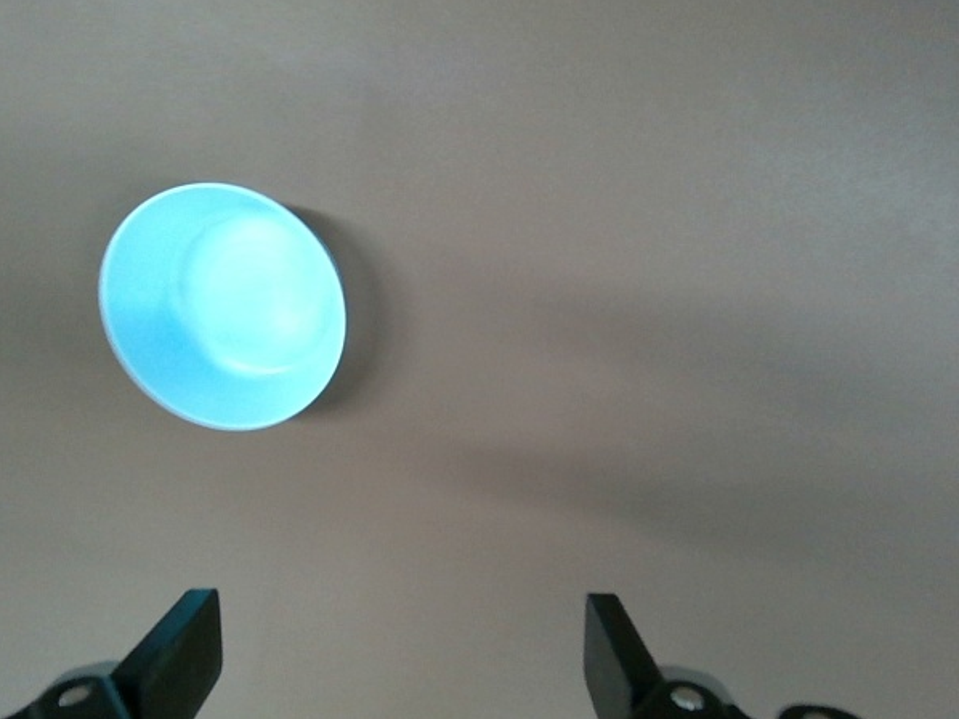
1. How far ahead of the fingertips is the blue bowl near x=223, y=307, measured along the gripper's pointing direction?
18.1 centimeters.
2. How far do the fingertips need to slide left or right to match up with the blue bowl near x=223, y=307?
Left by 10.9 centimeters.
